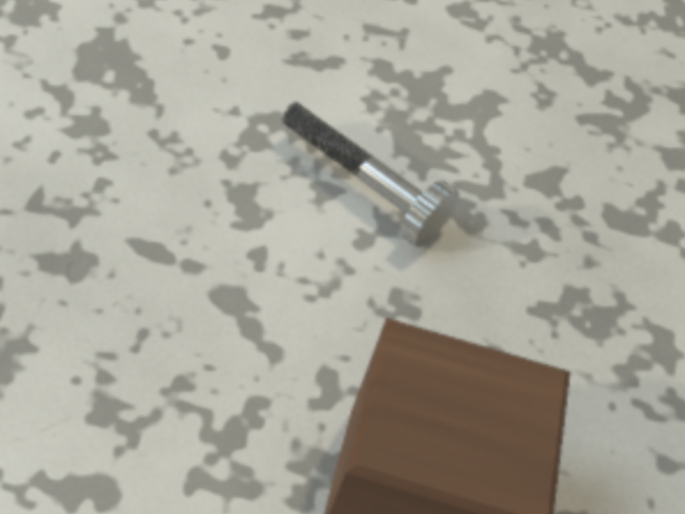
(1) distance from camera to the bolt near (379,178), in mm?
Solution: 227mm
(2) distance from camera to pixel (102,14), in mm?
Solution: 261mm
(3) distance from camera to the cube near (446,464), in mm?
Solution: 158mm
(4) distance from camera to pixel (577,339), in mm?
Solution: 220mm
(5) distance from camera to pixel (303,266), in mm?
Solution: 220mm
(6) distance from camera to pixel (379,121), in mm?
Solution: 253mm
